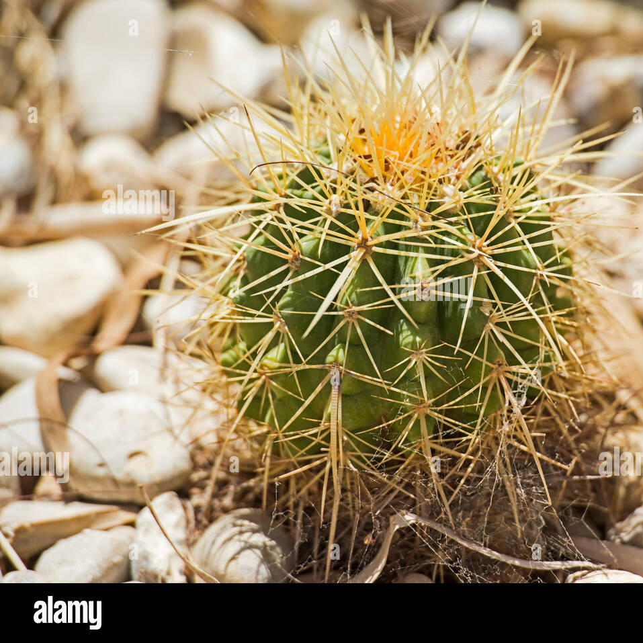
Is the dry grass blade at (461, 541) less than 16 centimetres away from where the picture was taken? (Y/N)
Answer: N
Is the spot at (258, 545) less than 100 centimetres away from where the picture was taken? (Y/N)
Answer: Y
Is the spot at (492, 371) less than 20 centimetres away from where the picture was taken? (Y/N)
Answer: N
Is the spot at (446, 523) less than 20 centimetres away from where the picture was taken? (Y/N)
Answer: N
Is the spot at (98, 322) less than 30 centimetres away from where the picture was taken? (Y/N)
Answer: N
